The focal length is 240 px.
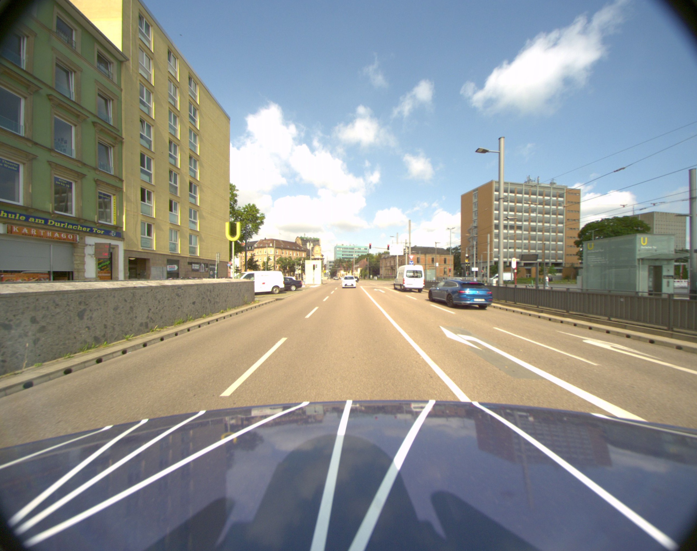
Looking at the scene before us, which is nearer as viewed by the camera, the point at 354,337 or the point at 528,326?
the point at 354,337

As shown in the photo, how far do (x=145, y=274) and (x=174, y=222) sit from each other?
5.96 m

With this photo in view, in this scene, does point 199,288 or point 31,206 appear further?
point 31,206

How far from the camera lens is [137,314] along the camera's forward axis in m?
6.05

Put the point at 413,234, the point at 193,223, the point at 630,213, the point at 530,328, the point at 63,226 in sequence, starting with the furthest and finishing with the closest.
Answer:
1. the point at 630,213
2. the point at 413,234
3. the point at 193,223
4. the point at 63,226
5. the point at 530,328

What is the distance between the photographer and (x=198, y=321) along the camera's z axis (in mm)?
8449

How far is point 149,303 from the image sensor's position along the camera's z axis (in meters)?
6.44

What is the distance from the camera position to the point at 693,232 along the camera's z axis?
48.0 ft

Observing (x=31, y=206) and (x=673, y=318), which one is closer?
(x=673, y=318)

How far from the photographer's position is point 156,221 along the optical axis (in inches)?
813

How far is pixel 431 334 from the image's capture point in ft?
23.5

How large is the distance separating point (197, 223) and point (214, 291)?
21.0m

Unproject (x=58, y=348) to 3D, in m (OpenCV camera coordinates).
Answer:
(-5.27, 1.26, 4.42)

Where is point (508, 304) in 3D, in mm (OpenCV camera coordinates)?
(5803, 953, 8958)

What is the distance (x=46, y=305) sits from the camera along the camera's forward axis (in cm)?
425

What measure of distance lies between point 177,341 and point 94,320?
1872 millimetres

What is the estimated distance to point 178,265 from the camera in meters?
23.4

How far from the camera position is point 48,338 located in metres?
4.28

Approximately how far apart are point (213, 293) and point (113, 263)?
1369 centimetres

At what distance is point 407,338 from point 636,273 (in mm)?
20087

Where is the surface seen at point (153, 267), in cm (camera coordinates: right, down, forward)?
(-1638, -94, 2040)

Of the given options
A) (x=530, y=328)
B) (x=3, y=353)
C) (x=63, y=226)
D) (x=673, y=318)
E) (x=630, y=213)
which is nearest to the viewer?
(x=3, y=353)

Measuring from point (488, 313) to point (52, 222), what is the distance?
73.2 feet
